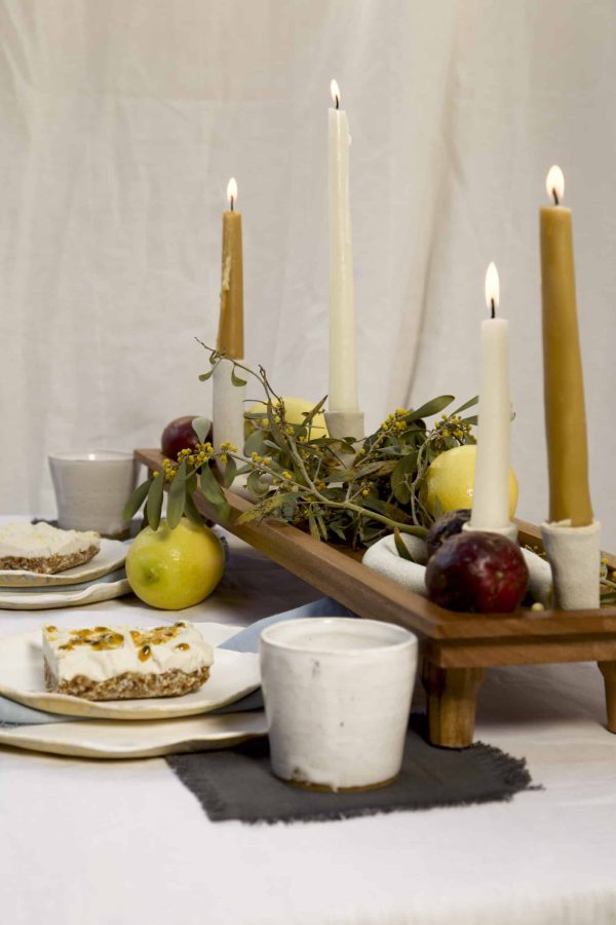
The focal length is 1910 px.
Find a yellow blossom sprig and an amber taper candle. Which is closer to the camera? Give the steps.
Yellow blossom sprig: at (313, 471), depth: about 131.8 cm
Amber taper candle: at (562, 367), depth: about 104.4 cm
Comparison: 104.4 < 131.8
Closer: amber taper candle
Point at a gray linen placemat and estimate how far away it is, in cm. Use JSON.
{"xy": [293, 804], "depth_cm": 94.4}
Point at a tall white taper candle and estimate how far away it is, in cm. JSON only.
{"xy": [340, 271], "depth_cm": 131.2}
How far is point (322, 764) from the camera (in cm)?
95.6
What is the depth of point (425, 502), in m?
1.281
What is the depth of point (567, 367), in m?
1.044
